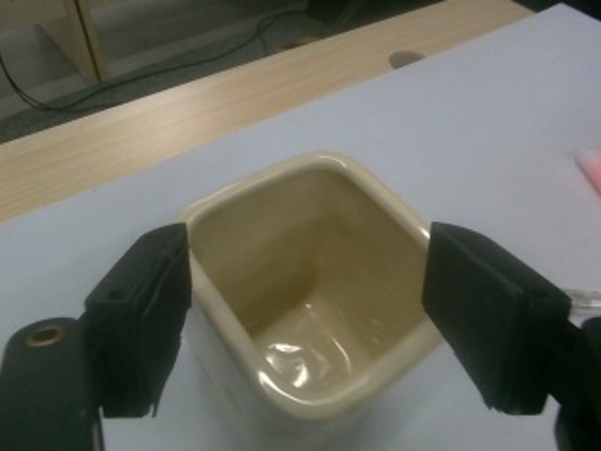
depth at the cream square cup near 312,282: 225 mm
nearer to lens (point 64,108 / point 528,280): point 528,280
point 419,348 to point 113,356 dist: 84 mm
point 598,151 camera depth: 344 mm
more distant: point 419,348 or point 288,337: point 288,337
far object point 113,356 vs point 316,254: point 316,254
